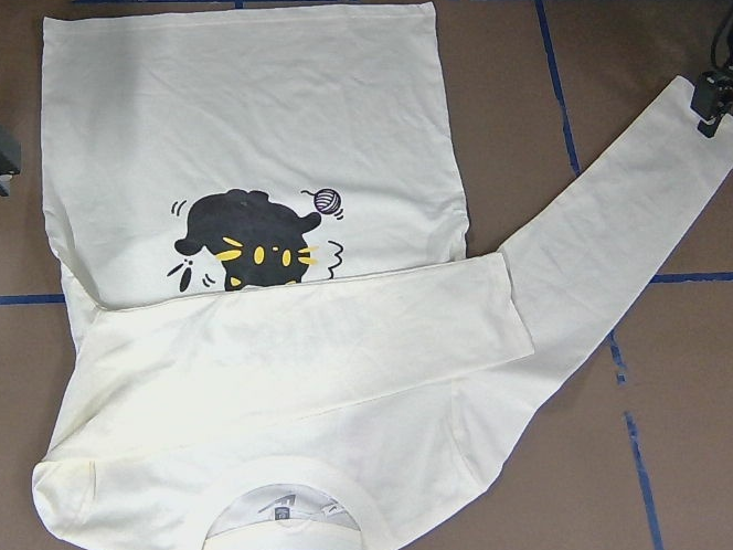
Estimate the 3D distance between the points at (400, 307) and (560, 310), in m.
0.179
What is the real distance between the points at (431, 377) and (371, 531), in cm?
16.2
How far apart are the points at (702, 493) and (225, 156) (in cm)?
61.6
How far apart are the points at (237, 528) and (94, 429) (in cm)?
16.9
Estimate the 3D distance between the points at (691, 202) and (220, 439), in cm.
61.0
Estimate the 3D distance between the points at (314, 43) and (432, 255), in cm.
31.3
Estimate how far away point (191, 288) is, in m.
0.833
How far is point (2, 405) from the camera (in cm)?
77.6
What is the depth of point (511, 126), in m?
0.936
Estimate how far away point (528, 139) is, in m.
0.931
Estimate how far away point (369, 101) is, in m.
0.939
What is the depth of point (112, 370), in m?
0.784
